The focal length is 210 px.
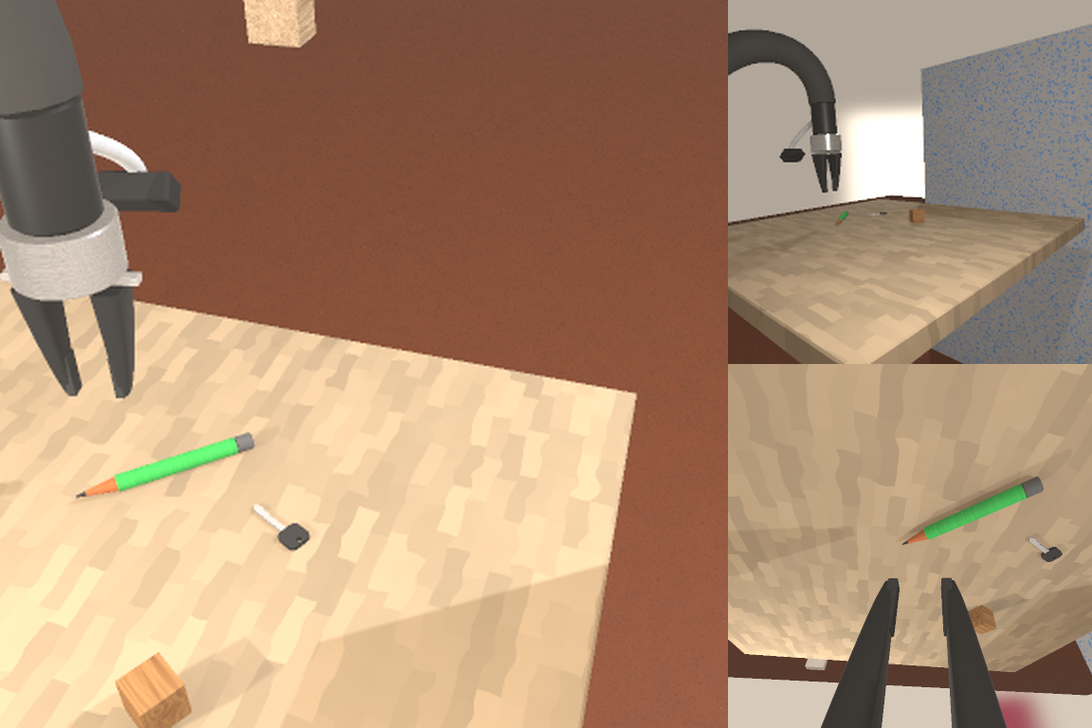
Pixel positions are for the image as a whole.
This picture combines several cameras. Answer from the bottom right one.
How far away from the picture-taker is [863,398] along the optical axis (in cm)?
14.1

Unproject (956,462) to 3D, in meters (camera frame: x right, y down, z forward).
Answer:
(0.037, -0.066, 0.164)

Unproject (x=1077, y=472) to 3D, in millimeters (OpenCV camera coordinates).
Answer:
(138, -61, 159)

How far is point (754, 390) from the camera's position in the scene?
0.475ft

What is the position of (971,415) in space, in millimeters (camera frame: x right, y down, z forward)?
(43, -89, 140)

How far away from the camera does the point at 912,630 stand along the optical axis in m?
0.393

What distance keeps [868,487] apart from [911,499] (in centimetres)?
3.8

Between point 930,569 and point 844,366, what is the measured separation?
20.0 centimetres

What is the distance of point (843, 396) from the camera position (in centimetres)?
14.1

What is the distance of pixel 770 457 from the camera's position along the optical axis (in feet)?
0.578

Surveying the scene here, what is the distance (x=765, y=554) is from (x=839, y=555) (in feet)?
0.279

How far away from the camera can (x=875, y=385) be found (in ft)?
0.443

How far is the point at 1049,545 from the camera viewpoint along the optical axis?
218 millimetres

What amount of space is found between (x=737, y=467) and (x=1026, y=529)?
264 millimetres

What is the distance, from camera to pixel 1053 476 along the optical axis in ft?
0.536

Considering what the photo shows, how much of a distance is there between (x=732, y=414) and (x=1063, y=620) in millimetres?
481

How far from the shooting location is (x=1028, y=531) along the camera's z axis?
0.207m
